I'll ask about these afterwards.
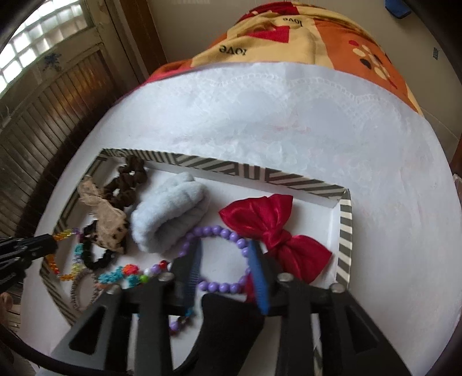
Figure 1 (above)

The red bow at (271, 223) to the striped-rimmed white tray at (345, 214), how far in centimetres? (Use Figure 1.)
I get 6.8 cm.
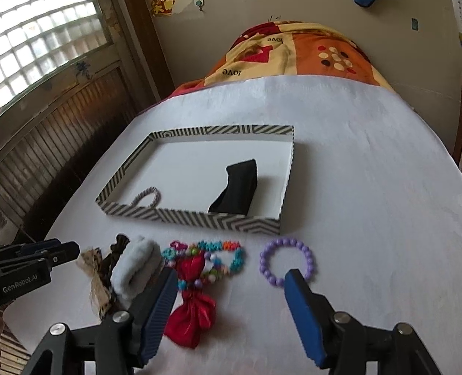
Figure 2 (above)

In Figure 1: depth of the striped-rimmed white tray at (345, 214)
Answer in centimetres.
Estimated at 12.6 cm.
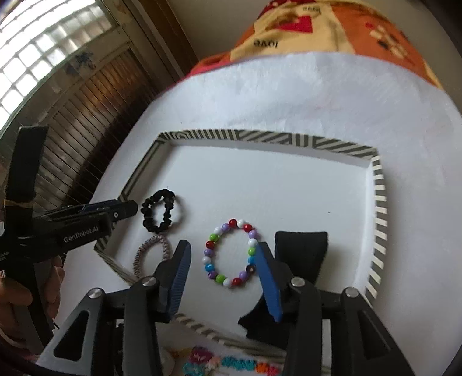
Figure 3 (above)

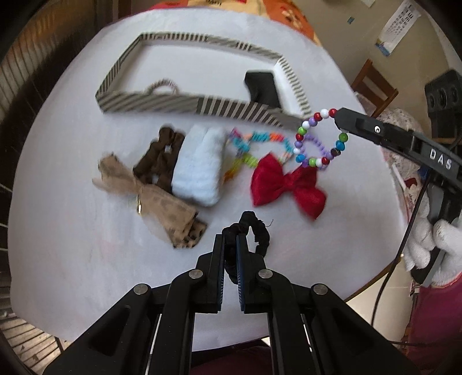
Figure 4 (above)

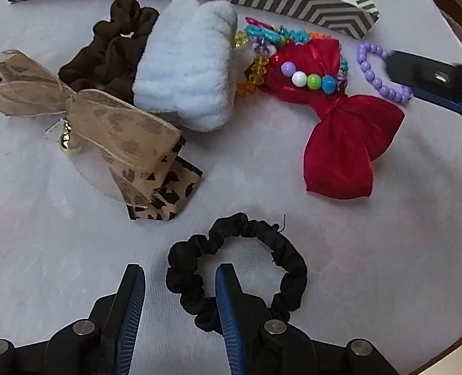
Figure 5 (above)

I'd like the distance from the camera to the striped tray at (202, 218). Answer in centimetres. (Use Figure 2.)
Roughly 29.8 cm.
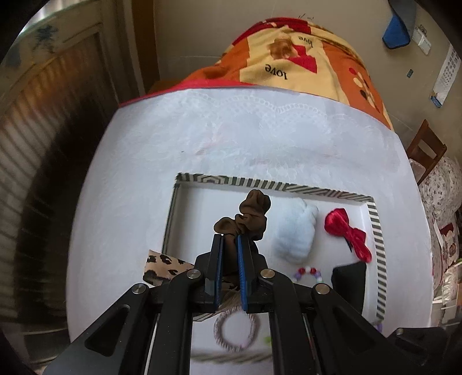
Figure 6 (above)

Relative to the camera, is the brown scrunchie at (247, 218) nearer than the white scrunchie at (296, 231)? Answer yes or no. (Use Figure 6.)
yes
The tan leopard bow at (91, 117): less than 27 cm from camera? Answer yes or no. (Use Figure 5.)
yes
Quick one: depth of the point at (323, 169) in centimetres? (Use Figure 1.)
18.3 cm, roughly.
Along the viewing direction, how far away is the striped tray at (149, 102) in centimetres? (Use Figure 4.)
19.1 cm from the camera.
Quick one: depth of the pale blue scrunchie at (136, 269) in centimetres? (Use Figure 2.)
Depth: 24.4 cm.
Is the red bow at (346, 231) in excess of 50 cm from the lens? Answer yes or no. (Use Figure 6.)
no
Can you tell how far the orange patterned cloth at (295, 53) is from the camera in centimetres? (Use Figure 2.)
I'd estimate 59.1 cm.
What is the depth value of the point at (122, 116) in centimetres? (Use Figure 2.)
75.2 cm from the camera.
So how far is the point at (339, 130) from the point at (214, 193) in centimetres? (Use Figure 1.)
Straight line: 18.2 cm.
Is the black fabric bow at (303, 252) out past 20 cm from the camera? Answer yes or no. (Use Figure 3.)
no
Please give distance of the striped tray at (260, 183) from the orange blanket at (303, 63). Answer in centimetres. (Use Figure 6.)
Straight line: 31.8 cm.
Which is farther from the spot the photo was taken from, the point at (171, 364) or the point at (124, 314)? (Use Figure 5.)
The point at (171, 364) is more distant.
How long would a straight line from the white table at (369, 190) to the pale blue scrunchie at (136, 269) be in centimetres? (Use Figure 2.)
About 35.1 cm apart.
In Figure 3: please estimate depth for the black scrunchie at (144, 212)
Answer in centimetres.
24.3 cm or so.
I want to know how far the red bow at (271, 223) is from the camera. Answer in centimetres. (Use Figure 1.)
Roughly 14.4 cm from the viewpoint.
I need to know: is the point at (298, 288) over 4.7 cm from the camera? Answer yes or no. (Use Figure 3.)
yes
